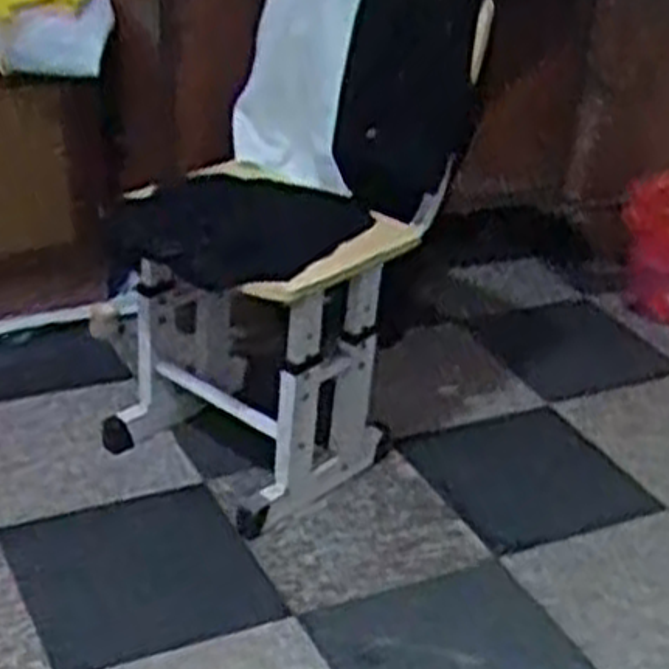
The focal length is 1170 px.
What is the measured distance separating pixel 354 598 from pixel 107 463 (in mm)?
422

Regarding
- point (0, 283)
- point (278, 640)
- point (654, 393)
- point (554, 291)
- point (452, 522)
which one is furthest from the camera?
point (554, 291)

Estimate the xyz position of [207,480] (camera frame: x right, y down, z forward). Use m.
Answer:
(-0.186, 0.213, 1.691)

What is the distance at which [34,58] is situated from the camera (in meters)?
1.82

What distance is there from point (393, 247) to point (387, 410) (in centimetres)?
37.7

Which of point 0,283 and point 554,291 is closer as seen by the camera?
point 0,283

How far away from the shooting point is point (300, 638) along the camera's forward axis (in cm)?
142.9

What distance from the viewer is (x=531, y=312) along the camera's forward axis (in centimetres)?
230.2

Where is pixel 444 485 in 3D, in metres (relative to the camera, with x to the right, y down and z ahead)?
(0.175, 0.239, 1.844)

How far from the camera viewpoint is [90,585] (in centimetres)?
147.3

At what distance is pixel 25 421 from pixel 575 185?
1.23 metres

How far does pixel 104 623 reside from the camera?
143.2cm

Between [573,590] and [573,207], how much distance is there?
109.6 centimetres

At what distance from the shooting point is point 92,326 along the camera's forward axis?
6.638ft

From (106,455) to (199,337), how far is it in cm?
25.3

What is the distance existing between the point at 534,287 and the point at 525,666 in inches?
43.61

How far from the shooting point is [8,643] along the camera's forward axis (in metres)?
1.35

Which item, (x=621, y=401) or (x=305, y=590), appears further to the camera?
(x=621, y=401)

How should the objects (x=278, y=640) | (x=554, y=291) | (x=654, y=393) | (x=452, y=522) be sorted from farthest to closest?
(x=554, y=291) → (x=654, y=393) → (x=452, y=522) → (x=278, y=640)

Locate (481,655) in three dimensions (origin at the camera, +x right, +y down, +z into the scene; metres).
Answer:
(0.184, 0.399, 1.429)

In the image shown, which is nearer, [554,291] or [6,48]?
[6,48]

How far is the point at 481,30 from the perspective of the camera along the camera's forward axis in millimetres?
1544

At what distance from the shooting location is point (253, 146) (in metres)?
1.90
